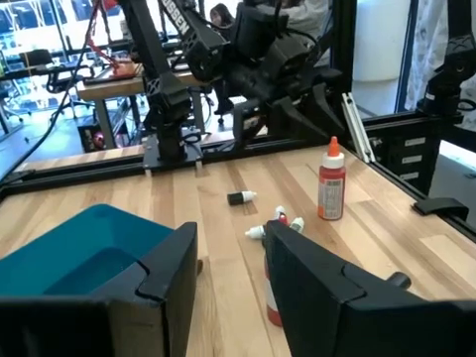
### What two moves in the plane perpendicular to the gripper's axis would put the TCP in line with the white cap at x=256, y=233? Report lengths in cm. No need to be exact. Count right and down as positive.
6, 16

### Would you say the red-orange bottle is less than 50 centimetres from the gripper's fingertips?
Yes.

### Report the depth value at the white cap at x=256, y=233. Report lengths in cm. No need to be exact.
43

